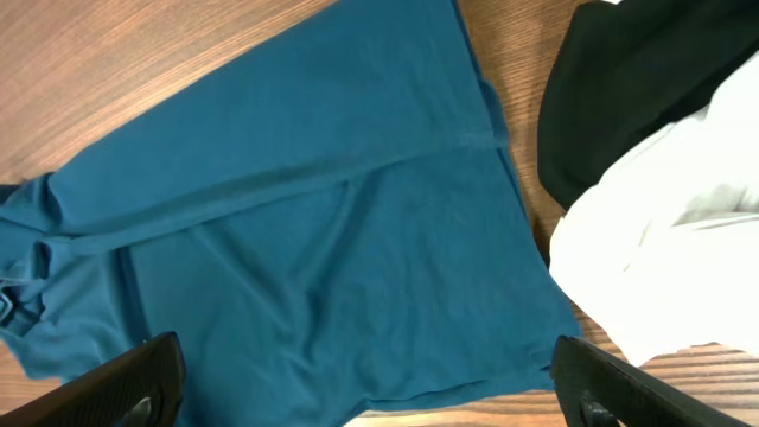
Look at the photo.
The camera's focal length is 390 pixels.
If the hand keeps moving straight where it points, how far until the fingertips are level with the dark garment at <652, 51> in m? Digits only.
0.157
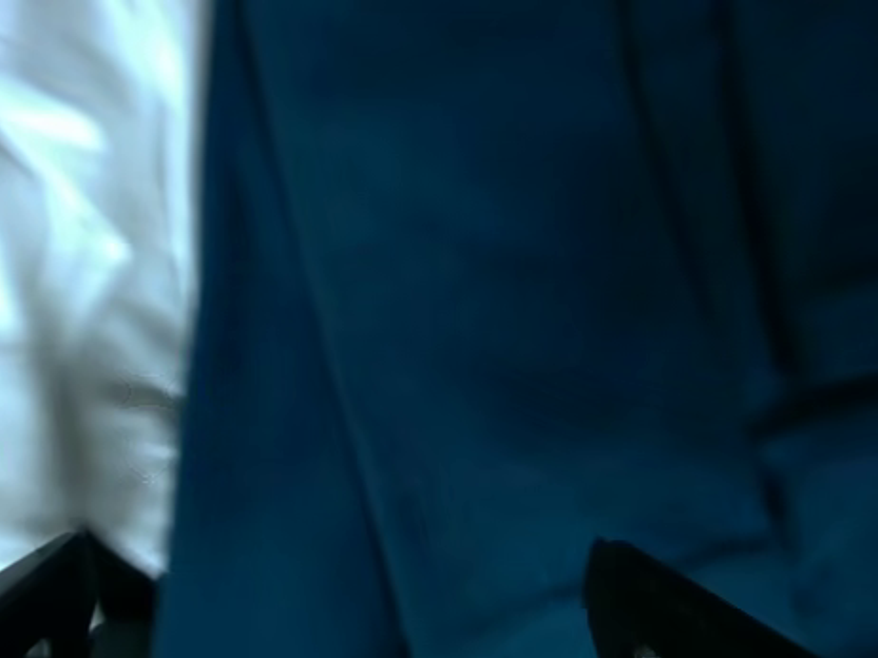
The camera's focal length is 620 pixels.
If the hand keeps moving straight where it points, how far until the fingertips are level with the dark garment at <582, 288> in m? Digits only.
0.081
